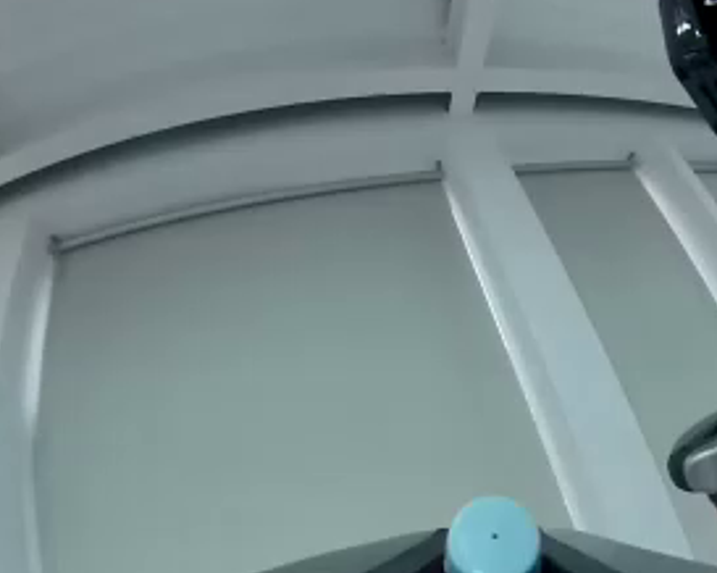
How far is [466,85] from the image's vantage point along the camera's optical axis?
4.545 feet

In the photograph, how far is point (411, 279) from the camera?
1.293m

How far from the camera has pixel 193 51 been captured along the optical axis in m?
1.283

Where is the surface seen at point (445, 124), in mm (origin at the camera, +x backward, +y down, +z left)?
(-1434, -611, -299)

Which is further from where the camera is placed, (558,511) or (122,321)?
(122,321)

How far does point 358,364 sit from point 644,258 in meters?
1.186

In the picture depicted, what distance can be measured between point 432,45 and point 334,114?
1.433 feet

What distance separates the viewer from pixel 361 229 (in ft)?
4.635

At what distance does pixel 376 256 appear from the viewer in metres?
1.349

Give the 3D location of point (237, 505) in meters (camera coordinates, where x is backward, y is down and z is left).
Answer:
(-0.962, 0.551, 0.338)

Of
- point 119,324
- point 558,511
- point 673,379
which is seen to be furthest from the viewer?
point 119,324

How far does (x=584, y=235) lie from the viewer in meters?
1.375

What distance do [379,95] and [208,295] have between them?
0.943 metres

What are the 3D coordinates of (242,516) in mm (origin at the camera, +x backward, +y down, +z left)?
(-948, 574, 325)

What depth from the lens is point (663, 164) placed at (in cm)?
143.5

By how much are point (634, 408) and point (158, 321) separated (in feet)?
5.048

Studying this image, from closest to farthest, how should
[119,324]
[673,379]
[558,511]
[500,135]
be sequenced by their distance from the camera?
[558,511] < [673,379] < [119,324] < [500,135]

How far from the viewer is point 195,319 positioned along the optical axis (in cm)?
126.6

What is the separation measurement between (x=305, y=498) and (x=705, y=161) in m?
2.513

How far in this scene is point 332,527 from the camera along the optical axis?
3.000 ft

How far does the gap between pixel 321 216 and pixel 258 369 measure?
0.580 m

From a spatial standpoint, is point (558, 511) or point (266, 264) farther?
point (266, 264)
